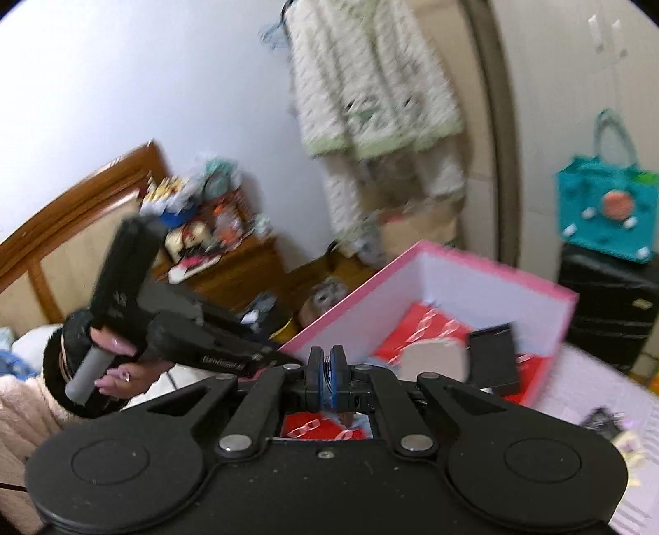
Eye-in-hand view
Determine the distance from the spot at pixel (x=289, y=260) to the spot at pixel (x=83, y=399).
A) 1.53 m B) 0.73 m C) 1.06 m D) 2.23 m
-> A
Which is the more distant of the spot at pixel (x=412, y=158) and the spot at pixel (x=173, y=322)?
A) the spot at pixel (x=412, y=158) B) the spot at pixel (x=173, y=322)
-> A
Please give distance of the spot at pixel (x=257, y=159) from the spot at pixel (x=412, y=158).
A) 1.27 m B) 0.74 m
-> B
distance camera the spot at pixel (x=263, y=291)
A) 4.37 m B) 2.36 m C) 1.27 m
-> C
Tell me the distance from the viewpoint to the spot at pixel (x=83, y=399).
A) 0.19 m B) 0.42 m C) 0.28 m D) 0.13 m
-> A
